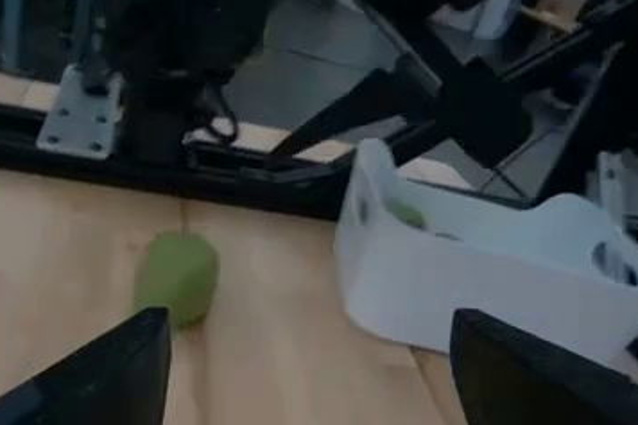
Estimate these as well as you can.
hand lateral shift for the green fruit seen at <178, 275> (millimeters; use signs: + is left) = 58
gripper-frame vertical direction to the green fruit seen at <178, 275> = down
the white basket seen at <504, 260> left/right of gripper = right
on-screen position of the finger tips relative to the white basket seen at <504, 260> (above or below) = below
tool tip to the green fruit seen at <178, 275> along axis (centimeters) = 18.6
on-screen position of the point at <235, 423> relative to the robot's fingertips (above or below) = below
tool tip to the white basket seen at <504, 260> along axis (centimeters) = 20.3
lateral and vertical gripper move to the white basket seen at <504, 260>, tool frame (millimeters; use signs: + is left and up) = -121, -67
